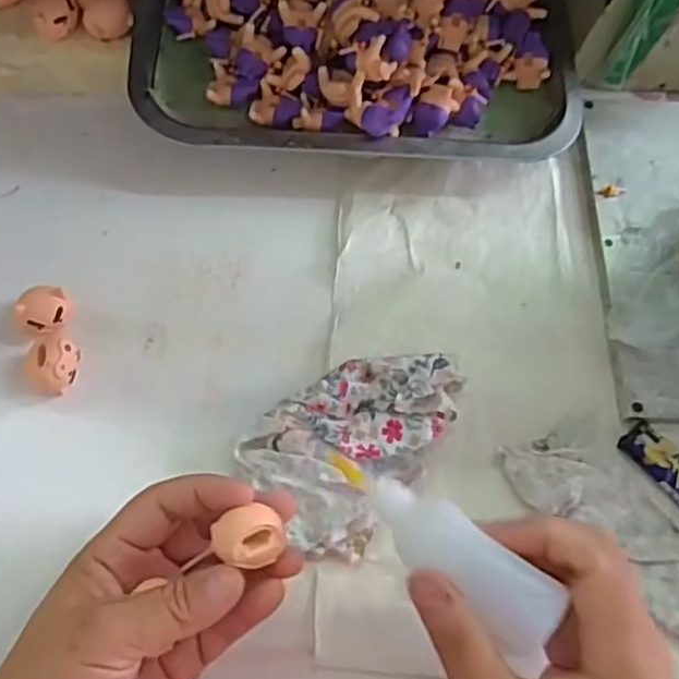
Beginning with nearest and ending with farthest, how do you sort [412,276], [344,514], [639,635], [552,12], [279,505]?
1. [639,635]
2. [279,505]
3. [344,514]
4. [412,276]
5. [552,12]

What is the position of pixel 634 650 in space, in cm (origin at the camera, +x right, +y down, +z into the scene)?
(10.1, 10.8, 27.1)

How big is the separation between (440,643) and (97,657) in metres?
0.129

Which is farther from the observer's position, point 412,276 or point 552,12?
point 552,12

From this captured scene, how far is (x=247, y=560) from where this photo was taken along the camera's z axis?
29.9 cm

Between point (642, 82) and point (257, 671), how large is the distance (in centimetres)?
41.7

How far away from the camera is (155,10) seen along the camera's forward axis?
16.73 inches

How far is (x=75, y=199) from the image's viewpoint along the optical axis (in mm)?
417

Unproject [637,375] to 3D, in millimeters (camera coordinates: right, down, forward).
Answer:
(156, 18, 412)

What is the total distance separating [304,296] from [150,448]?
117mm

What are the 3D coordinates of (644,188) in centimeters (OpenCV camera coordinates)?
(17.6, -9.0, 45.3)

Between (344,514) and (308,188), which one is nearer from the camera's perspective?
(344,514)

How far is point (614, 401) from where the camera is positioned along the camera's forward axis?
0.409 m

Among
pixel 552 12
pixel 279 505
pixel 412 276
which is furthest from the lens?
pixel 552 12

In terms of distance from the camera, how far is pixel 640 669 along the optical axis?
27.2 cm

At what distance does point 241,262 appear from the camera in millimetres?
415

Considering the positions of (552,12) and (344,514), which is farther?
(552,12)

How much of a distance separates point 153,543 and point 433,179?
0.265 metres

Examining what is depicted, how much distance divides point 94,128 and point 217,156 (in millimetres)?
78

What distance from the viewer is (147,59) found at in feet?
1.360

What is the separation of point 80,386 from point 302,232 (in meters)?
0.151

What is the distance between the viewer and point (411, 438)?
38.0 centimetres

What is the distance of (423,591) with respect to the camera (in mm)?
285
